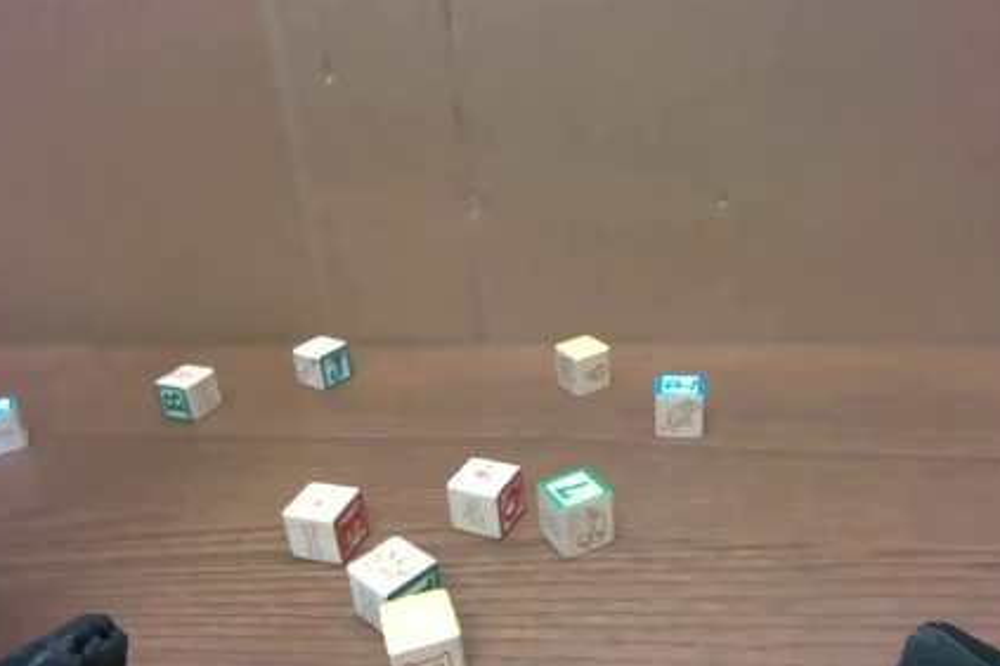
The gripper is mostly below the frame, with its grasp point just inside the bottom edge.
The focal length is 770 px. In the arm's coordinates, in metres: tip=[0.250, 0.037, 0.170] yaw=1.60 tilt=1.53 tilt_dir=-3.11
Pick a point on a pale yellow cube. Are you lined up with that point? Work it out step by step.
Pale yellow cube: pixel (421, 627)
Spot straight below the gripper: below the picture
Gap right in the picture ≈ -0.057 m
Gap up in the picture ≈ 0.165 m
Picture right, in the arm's axes = (cos(yaw), sin(yaw)) = (cos(1.60), sin(1.60)) = (-0.029, 1.000)
Picture up, in the arm's axes = (-sin(yaw), cos(yaw)) = (-1.000, -0.029)
Move = gap right * picture right + gap up * picture up = -0.057 * (-0.029, 1.000) + 0.165 * (-1.000, -0.029) = (-0.163, -0.062) m
Target = tip + move = (0.250, 0.037) + (-0.163, -0.062) = (0.087, -0.025) m
Distance to move = sqrt((-0.163)^2 + (-0.062)^2) = 0.174 m
Lined up (within 0.02 m)? 0.174 >= 0.02, so no
